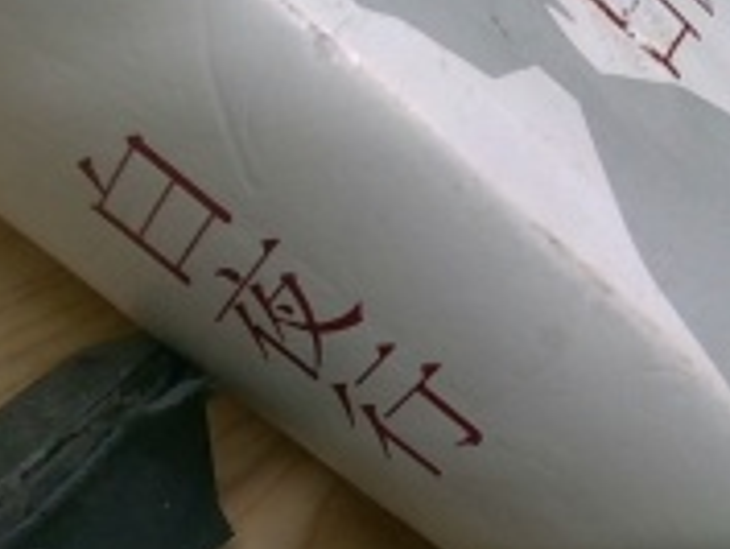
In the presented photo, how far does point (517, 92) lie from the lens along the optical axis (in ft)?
0.244

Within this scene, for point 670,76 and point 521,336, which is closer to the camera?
point 521,336

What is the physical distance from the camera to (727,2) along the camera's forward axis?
0.109 meters

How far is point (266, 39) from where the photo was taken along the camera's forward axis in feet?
0.218

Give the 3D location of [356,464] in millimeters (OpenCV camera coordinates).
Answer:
(0, 17, 81)

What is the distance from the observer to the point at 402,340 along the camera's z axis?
0.233ft

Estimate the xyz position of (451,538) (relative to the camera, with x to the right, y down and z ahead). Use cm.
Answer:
(0.8, 2.5, 8.3)

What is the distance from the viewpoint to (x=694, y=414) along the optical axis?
0.067 metres

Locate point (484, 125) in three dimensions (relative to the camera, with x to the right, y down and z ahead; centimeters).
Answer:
(1.0, -1.2, 7.0)

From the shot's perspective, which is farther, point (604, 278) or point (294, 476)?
point (294, 476)

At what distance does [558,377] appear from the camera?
0.225 ft

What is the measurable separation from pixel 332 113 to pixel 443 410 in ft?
0.085

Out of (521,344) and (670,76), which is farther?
(670,76)

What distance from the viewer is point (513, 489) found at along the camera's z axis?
80 millimetres

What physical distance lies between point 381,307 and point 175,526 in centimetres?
2.9

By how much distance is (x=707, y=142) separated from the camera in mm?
87

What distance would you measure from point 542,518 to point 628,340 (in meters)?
0.023

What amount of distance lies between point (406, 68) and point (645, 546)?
47 mm

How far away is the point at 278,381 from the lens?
7.8 centimetres

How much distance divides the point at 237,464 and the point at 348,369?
37mm

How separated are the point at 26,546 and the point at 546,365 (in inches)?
1.51
